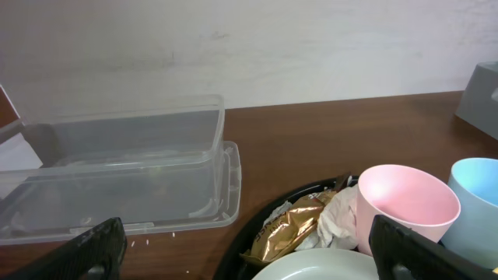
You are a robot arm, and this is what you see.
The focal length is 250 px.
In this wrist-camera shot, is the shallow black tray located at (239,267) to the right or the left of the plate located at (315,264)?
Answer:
Left
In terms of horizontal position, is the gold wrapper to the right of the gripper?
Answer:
Yes
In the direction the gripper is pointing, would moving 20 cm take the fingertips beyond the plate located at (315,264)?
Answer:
Yes
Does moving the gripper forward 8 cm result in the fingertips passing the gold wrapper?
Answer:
No
